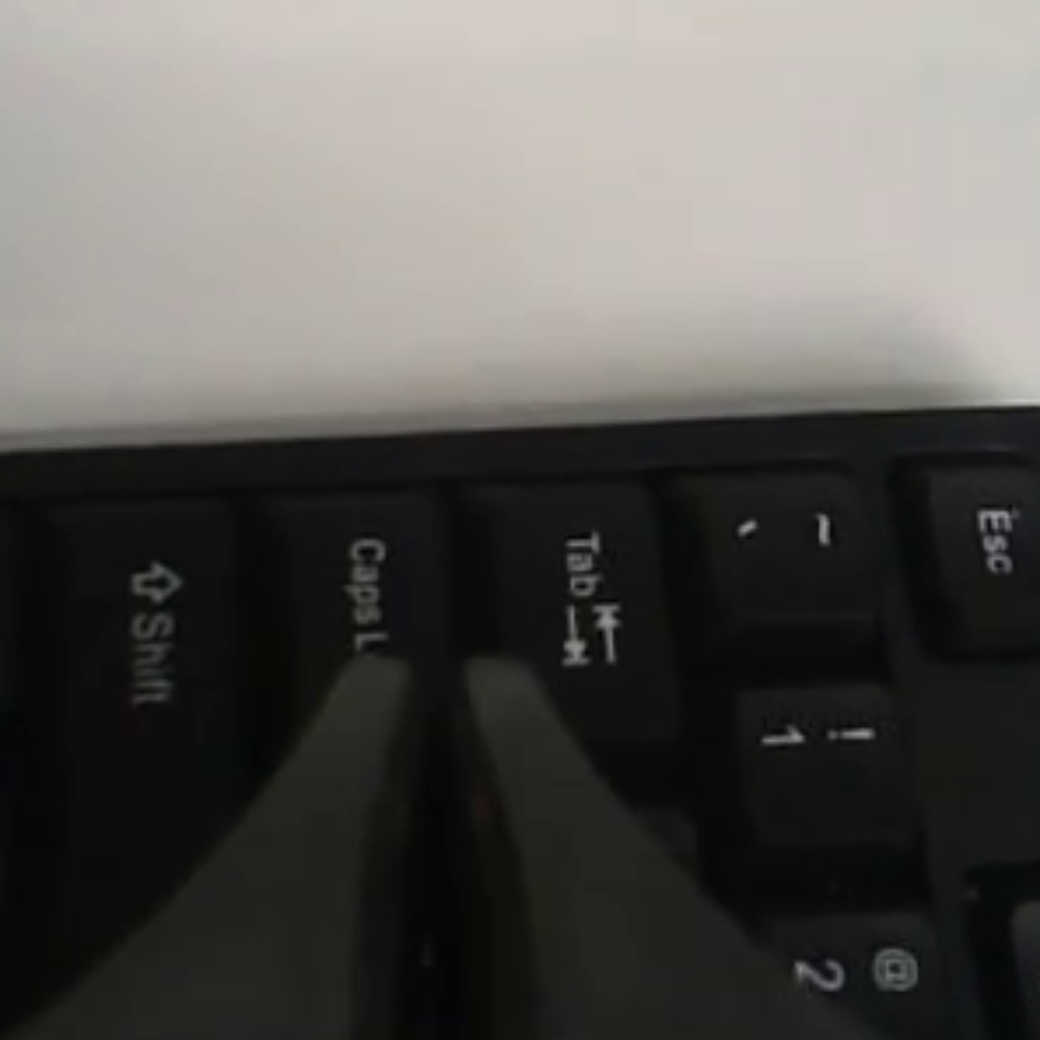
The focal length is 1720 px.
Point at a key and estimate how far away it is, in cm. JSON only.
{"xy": [572, 551], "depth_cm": 15.2}
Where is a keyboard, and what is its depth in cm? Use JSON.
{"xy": [884, 670], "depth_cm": 15.2}
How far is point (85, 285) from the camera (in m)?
0.18
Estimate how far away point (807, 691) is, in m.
0.15
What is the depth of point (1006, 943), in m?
0.14
